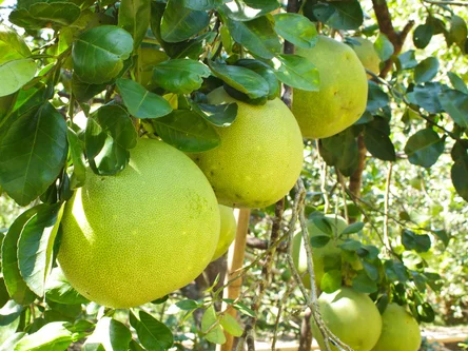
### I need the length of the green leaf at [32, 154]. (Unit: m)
0.092 m.

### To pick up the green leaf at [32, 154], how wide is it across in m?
0.061 m.

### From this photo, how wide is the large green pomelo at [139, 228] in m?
0.145 m.

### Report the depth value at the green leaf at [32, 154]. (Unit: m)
0.799 m.

